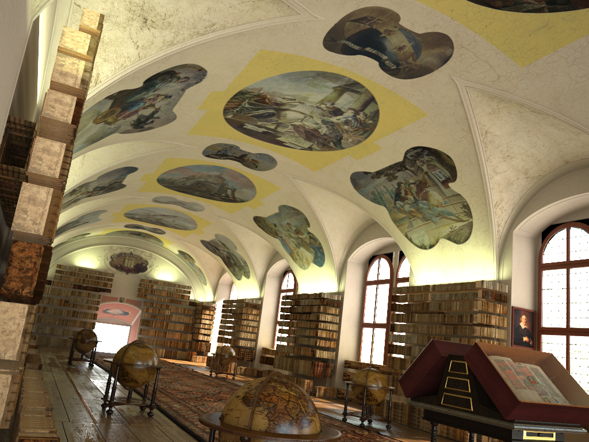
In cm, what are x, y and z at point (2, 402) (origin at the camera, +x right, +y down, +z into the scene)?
(-252, 148, 441)

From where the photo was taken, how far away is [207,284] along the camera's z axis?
3456 centimetres

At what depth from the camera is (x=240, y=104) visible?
12670 mm

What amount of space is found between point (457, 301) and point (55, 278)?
2537 cm

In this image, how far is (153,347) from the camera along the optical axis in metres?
33.5

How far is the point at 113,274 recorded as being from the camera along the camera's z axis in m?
32.2

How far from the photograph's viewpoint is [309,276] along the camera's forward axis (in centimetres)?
2209

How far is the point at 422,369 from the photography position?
6.24 meters

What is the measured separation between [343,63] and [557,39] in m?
3.95

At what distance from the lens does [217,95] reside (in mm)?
11978

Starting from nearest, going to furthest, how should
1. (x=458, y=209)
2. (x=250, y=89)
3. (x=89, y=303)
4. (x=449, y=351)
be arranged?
(x=449, y=351) → (x=250, y=89) → (x=458, y=209) → (x=89, y=303)

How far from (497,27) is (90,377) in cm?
1464

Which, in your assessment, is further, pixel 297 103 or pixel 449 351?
pixel 297 103

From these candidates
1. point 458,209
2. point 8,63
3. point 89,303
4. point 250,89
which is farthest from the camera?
point 89,303

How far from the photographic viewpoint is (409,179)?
1422cm

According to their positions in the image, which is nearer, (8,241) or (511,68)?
(8,241)

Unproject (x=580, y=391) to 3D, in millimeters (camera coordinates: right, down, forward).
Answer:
(3160, 1764, 5632)

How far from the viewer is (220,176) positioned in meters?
19.0

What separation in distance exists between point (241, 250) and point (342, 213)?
915 centimetres

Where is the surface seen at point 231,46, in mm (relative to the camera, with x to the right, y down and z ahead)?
(-1179, -3458, 9544)

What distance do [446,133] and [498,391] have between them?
26.2ft

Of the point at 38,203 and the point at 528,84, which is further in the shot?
the point at 528,84

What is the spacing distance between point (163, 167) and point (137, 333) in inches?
733
